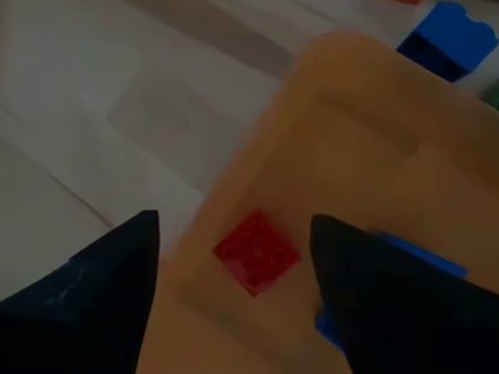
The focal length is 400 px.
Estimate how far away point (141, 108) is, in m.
0.239
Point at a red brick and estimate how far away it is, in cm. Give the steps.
Pixel: (258, 251)
Edge pixels: (234, 227), (278, 277)
Span in the image = sqrt((278 - 234)**2 + (277 - 227)**2) = 67 px
Physical span ~ 3.3 cm
Distance from the camera = focal length * physical span / span in the image = 400 * 3.3 / 67 = 19.7 cm
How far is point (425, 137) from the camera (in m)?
0.210
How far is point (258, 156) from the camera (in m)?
0.225
